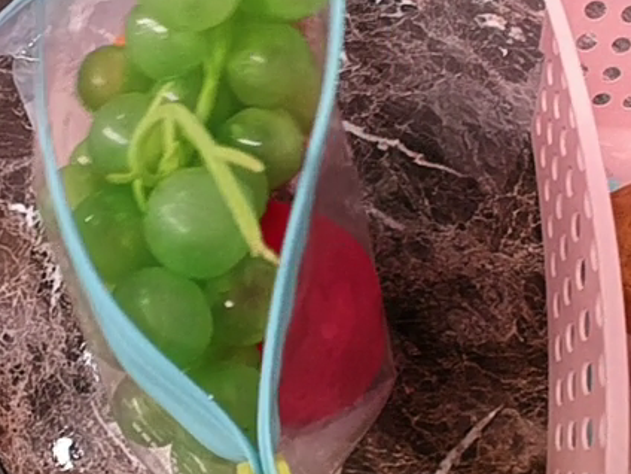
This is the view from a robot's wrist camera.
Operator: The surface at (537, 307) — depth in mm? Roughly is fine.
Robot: 183 mm
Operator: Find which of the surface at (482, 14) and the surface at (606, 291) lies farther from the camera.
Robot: The surface at (482, 14)
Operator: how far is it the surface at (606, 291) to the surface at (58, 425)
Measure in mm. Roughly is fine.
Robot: 212 mm
